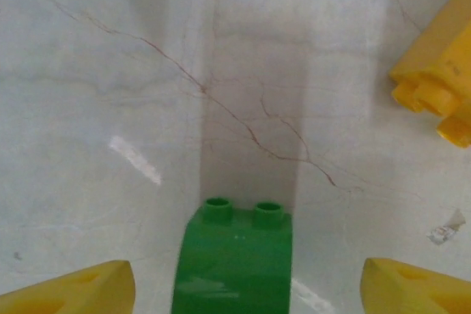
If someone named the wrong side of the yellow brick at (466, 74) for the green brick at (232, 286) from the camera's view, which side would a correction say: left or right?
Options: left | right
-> left
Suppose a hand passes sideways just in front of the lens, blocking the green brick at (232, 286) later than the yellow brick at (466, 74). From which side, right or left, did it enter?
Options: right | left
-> right
